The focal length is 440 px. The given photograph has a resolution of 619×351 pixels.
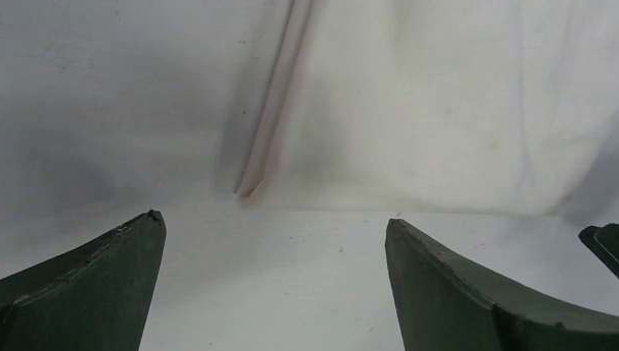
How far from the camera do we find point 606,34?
0.292 meters

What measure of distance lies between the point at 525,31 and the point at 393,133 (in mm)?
99

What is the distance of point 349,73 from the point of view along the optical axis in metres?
0.191

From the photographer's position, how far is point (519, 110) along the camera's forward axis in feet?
0.906

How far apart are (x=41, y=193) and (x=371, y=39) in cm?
14.1

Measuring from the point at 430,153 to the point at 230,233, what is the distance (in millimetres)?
121

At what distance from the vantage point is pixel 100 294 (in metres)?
0.101

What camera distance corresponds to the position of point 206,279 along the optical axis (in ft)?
0.650

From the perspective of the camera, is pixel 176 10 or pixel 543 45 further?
pixel 543 45

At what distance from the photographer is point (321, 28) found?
17.4 cm

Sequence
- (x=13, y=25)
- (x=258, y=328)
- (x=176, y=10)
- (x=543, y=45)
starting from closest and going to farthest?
(x=13, y=25) < (x=176, y=10) < (x=258, y=328) < (x=543, y=45)

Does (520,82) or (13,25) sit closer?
(13,25)

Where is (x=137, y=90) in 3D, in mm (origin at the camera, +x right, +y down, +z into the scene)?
(-58, -29, 145)

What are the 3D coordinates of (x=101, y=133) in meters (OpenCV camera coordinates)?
(-0.071, -0.014, 0.145)

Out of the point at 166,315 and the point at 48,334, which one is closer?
the point at 48,334

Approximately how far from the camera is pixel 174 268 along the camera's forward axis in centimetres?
18.6

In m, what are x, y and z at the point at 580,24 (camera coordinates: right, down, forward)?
(0.163, -0.091, 0.271)

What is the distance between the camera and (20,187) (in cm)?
13.8

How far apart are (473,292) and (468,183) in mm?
207

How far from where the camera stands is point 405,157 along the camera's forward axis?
0.236 metres

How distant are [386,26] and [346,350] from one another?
206 mm

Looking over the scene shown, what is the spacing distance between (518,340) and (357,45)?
0.145 metres

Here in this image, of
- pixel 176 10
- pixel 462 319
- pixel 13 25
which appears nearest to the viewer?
pixel 462 319
